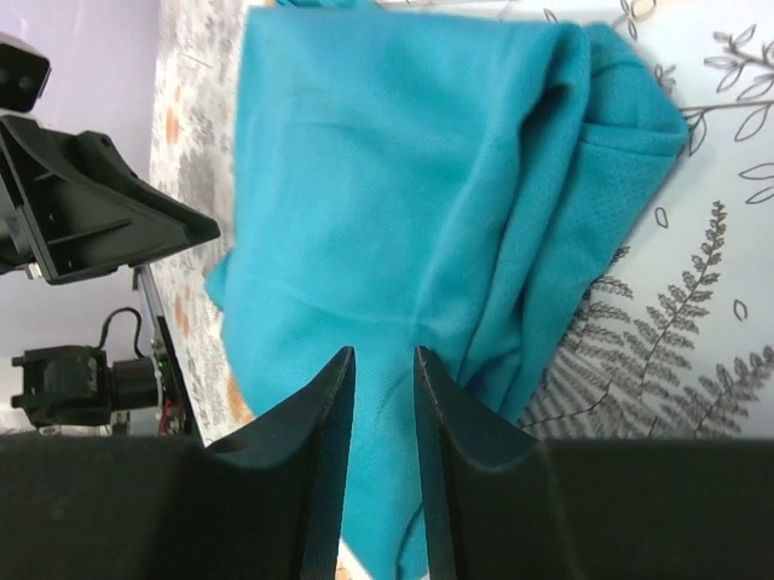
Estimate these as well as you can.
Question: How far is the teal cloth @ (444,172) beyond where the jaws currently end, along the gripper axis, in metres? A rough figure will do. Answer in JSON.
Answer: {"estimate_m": 0.03}

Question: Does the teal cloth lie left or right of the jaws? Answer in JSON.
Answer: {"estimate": "right"}

